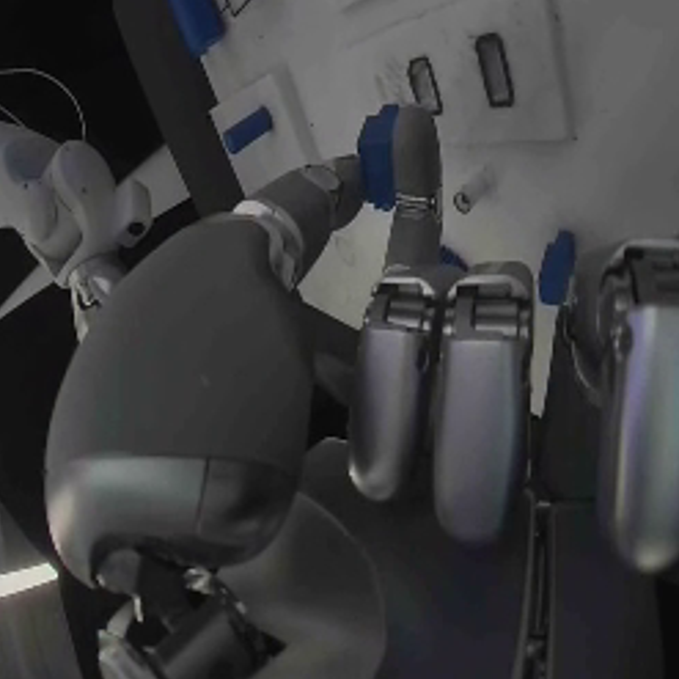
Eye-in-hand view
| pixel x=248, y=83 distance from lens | 26.9 cm |
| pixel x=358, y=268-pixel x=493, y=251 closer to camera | pixel x=493, y=251 |
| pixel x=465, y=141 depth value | 14.5 cm |
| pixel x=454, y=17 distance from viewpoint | 11.3 cm |
